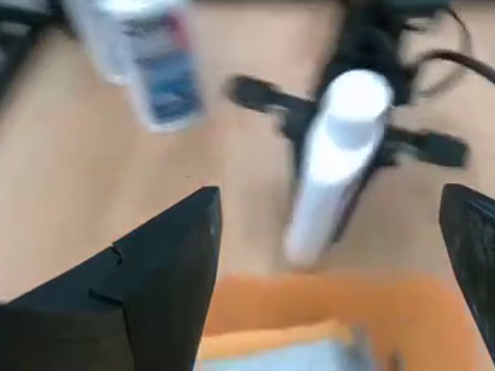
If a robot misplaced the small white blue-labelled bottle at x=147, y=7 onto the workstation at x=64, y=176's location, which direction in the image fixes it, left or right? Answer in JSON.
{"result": "right"}
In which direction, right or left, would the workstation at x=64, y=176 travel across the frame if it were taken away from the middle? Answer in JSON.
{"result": "left"}
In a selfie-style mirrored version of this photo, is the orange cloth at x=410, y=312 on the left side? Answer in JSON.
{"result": "yes"}
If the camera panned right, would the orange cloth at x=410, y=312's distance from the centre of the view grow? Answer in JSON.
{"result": "no"}
